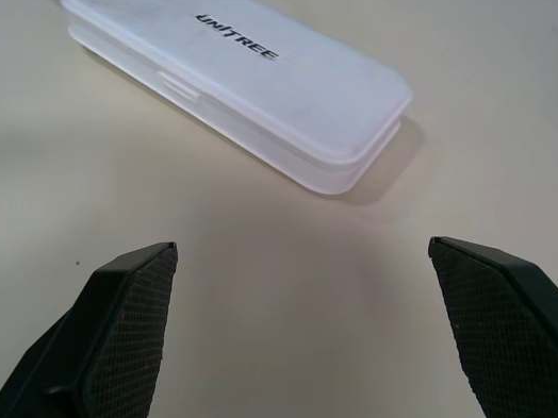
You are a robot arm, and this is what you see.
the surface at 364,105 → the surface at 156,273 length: 12.3 centimeters
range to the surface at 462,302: 8.6 centimeters
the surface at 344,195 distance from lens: 19.2 centimeters
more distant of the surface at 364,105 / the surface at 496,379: The surface at 364,105
